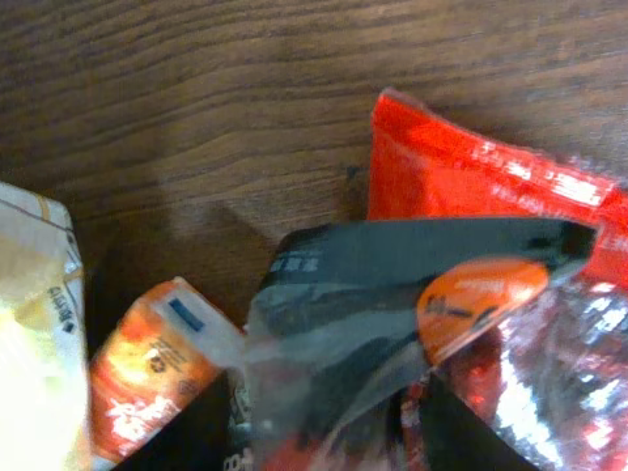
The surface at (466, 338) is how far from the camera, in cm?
Close to 6.0 centimetres.
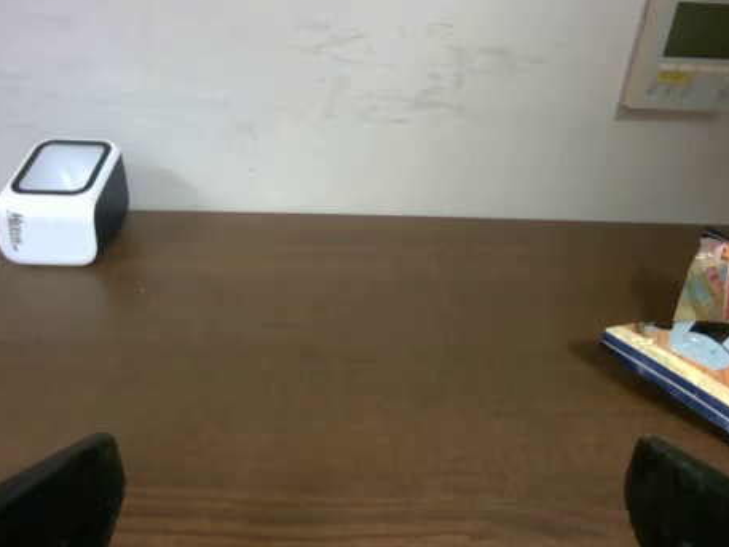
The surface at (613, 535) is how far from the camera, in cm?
Close to 27.1 centimetres.
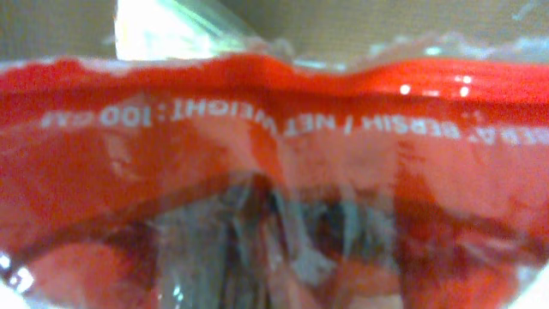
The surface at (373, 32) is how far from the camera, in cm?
Close to 18.2 centimetres.
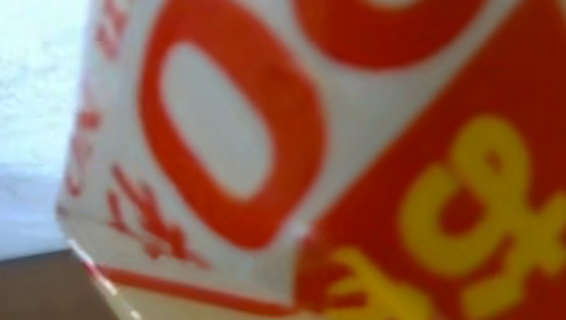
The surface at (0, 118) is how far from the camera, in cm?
Close to 31.6 centimetres.
